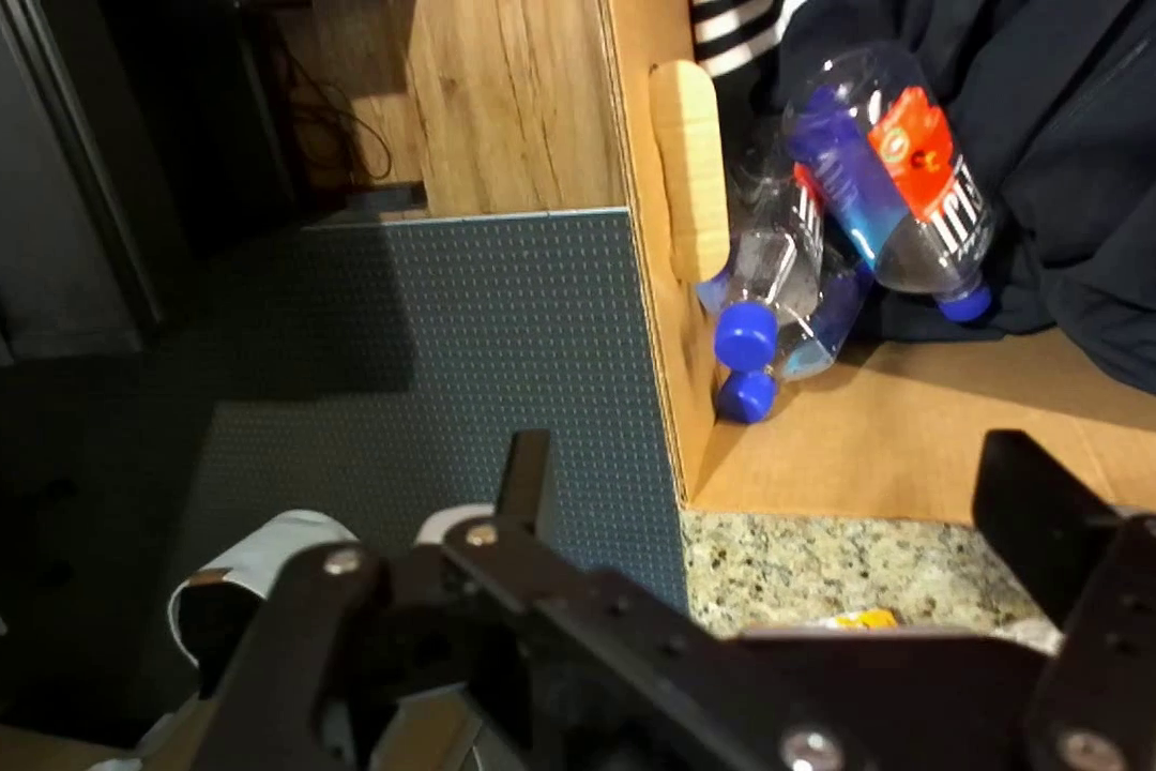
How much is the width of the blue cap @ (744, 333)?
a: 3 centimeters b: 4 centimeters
a
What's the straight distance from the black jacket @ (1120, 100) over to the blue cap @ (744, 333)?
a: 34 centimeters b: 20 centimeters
b
